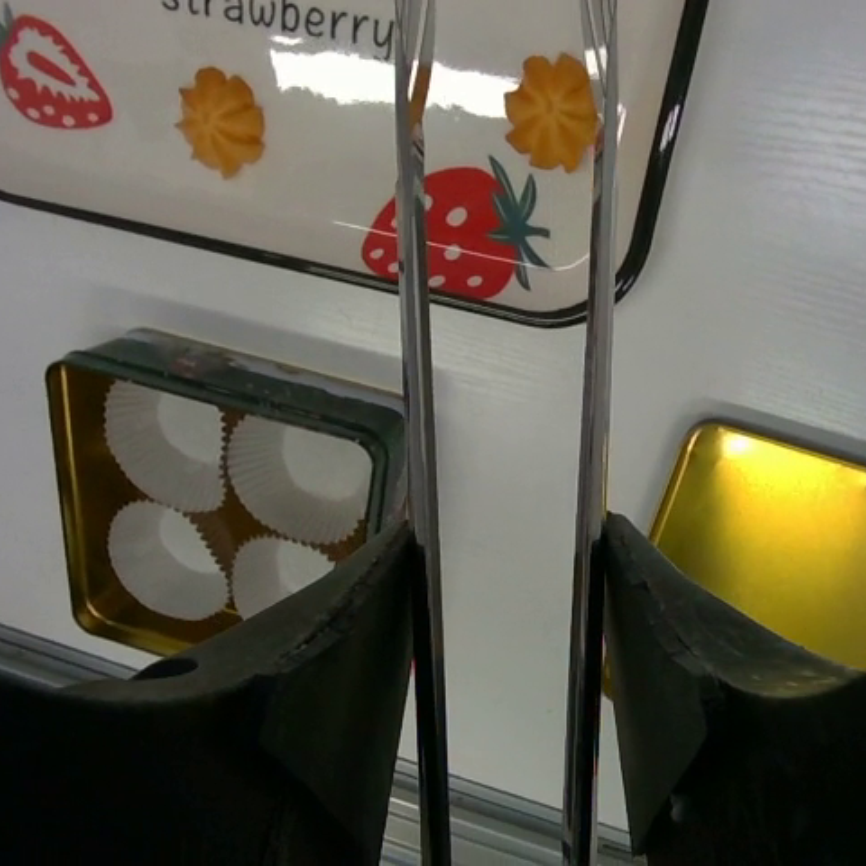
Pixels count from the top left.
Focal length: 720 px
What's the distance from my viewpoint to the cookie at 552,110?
29.2 centimeters.
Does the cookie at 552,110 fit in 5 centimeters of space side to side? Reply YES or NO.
YES.
